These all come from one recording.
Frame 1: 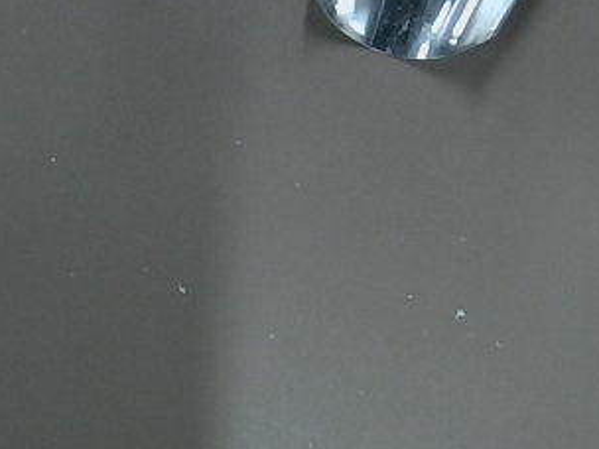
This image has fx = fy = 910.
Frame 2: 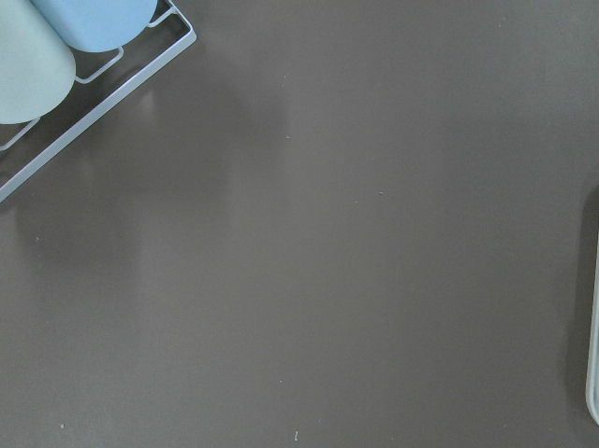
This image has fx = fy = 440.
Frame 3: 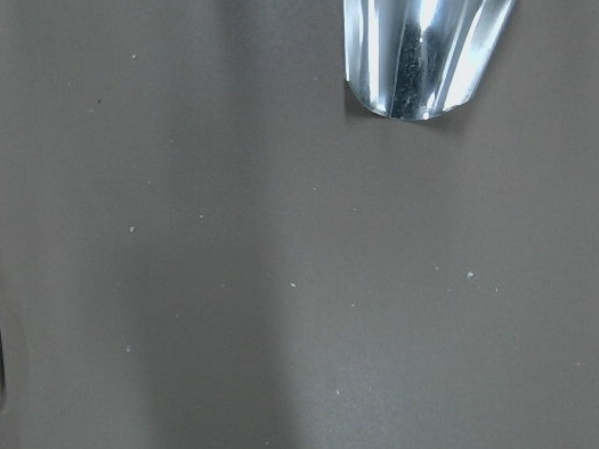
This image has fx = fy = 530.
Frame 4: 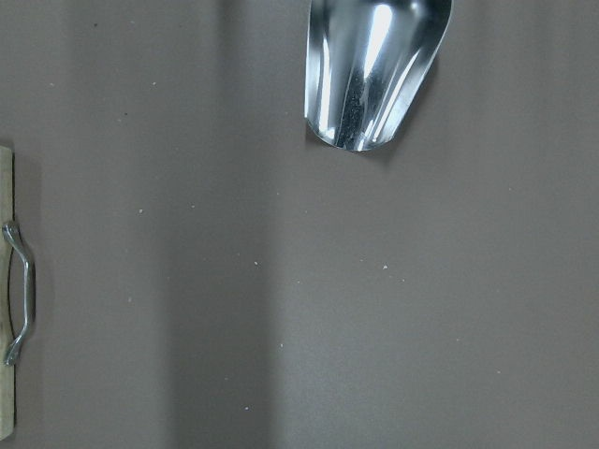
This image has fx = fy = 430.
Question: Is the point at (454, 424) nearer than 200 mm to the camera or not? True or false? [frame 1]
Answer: false

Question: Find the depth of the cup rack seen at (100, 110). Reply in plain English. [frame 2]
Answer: Estimated at 361 mm.

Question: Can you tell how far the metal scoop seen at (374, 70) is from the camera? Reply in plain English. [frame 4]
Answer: About 313 mm from the camera.

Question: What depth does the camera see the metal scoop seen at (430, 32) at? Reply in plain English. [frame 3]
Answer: Estimated at 284 mm.

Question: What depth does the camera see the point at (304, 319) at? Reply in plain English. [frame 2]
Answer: Around 353 mm.

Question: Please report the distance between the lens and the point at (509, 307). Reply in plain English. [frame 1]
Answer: Roughly 334 mm from the viewpoint.

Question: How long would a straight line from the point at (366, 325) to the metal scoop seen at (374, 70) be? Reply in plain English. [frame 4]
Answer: My estimate is 194 mm.

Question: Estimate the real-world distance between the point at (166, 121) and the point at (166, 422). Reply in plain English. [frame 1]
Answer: 112 mm

